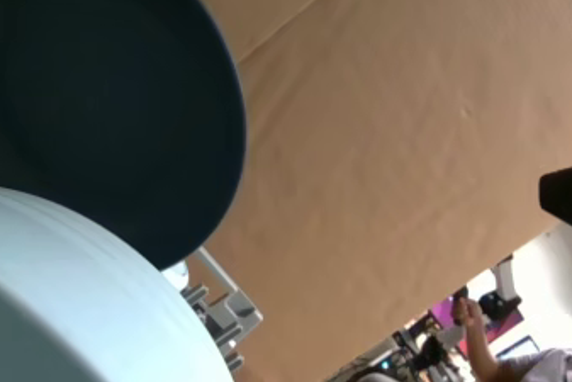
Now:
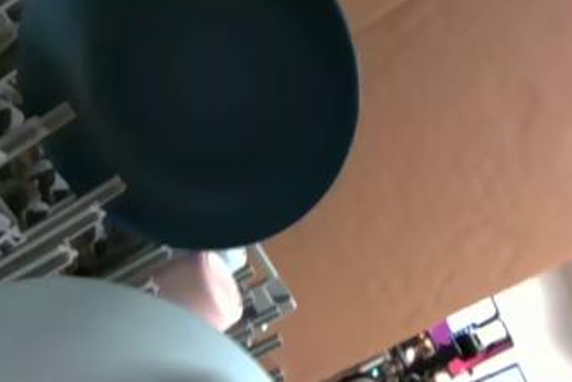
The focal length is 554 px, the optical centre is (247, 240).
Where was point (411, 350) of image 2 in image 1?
[422, 336]
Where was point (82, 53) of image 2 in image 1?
out of view
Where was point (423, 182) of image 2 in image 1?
[381, 170]
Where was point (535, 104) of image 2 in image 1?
[485, 74]
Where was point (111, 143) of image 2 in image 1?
[5, 179]
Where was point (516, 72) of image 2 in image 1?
[460, 43]
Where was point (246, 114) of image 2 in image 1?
[140, 129]
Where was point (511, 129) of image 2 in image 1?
[464, 104]
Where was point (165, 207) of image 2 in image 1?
hidden
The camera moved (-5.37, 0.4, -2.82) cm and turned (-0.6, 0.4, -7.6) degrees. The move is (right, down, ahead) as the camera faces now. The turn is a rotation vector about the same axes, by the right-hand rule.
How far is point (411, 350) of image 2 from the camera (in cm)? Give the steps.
In image 1: (422, 336)
Lens distortion: small
With the camera's turn undone = (422, 336) rotated by (0.6, -0.4, 7.6) degrees = (404, 352)
Parallax in x = 404 - 411 = -7 px, too small to triangulate
Depth ≈ 242.0 cm
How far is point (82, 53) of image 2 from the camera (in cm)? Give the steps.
In image 1: out of view, so can't triangulate
Depth ≈ 34.0 cm
